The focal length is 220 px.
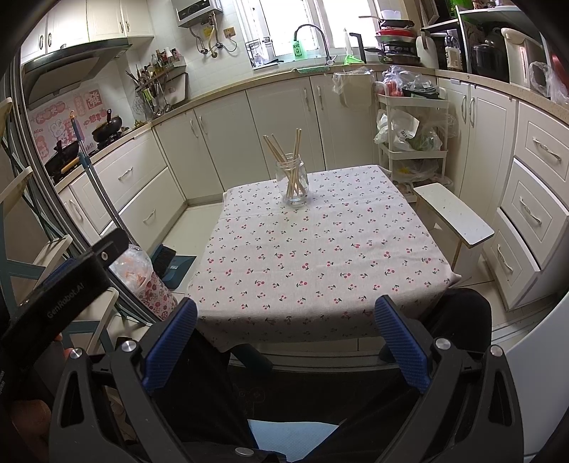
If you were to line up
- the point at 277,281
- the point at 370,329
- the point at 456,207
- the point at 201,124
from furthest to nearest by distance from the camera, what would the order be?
the point at 201,124
the point at 456,207
the point at 277,281
the point at 370,329

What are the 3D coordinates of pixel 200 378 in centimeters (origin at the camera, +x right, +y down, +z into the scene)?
(-15.5, 24.9, 31.0)

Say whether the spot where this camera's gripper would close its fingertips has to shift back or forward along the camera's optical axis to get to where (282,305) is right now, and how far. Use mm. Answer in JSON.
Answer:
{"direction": "forward", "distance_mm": 232}

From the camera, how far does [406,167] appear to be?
1.05 m

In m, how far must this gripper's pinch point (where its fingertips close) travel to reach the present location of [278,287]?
0.27

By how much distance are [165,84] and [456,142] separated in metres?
2.23

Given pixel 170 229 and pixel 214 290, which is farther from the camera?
pixel 170 229

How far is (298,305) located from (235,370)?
1.759 ft

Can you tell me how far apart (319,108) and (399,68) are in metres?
0.53

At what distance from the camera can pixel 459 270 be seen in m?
0.67

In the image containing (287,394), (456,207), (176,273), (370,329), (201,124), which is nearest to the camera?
(370,329)

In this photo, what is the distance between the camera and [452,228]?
62.5 cm

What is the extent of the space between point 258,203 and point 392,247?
39.8 centimetres

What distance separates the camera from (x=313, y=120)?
114.2 cm

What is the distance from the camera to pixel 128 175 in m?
1.07

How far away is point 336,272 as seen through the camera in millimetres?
392

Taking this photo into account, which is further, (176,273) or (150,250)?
(150,250)

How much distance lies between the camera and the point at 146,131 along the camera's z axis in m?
1.18

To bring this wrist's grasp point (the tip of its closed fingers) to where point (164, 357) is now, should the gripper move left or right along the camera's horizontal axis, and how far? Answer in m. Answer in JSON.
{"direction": "left", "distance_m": 0.052}

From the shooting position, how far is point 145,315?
64.0 centimetres

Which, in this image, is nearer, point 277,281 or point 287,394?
point 277,281

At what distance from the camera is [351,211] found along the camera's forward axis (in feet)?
1.71

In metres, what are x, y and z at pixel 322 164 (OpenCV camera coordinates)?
(0.226, -0.472, 1.336)

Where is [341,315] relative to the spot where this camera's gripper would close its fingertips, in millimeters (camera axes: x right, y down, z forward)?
(87, 87, 202)

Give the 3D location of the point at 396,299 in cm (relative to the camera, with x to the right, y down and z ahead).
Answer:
(18.2, 10.1, 32.0)

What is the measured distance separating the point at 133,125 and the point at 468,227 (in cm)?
256.0

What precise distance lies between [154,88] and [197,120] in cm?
80.4
